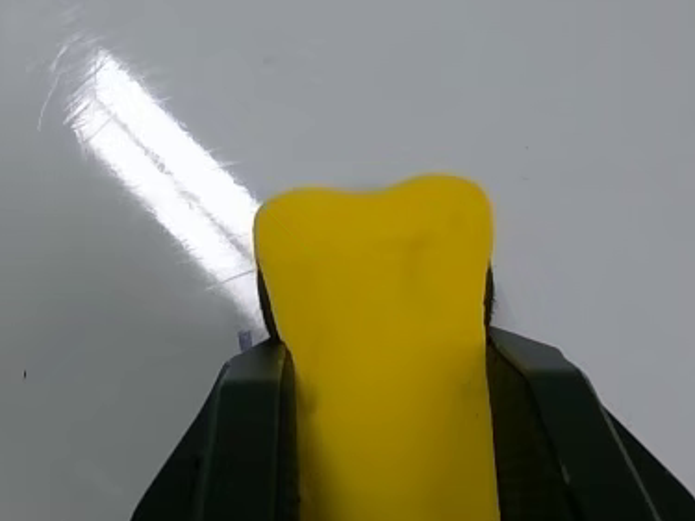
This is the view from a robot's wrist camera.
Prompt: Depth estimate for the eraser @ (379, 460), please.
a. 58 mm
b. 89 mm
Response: b.

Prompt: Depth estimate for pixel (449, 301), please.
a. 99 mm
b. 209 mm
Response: a.

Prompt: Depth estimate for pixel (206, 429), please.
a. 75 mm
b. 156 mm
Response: a.

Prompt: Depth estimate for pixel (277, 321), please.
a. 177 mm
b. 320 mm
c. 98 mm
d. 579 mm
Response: c.

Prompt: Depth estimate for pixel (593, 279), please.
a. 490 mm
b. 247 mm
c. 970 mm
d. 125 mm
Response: d.

